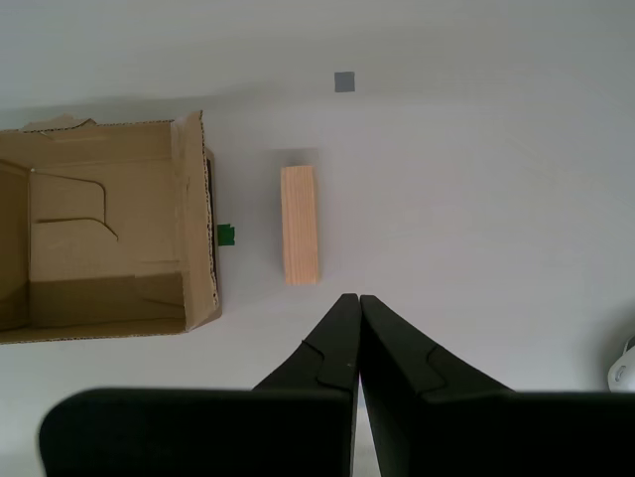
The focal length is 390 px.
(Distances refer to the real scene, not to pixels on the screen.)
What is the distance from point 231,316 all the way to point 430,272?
0.24 m

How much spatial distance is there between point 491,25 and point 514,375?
41.7 cm

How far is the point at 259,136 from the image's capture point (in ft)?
1.53

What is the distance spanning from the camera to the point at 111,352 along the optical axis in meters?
0.46

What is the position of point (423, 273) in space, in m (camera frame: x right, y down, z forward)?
(0.112, 0.036, 0.451)

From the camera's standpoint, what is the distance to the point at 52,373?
18.00 inches

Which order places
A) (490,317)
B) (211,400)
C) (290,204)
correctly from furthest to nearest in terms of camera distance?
(490,317)
(290,204)
(211,400)

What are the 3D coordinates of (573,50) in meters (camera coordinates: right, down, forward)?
(0.297, -0.232, 0.461)

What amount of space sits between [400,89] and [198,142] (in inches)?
10.79

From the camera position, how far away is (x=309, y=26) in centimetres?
47.3

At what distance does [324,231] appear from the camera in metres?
0.46

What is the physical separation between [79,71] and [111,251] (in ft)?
0.77

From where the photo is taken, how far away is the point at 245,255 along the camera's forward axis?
460 mm

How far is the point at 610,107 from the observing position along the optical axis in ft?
1.50

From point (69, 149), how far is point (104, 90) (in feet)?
0.34

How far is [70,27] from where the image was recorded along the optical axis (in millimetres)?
480

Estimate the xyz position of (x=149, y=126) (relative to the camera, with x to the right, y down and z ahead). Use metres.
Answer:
(-0.174, -0.114, 0.374)

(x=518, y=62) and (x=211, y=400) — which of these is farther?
(x=518, y=62)

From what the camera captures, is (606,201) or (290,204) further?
(606,201)

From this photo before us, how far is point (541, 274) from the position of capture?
44.6cm

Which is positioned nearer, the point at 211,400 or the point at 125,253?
the point at 211,400

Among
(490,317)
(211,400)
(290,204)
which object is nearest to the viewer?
(211,400)

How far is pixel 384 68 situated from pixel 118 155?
33.2 centimetres
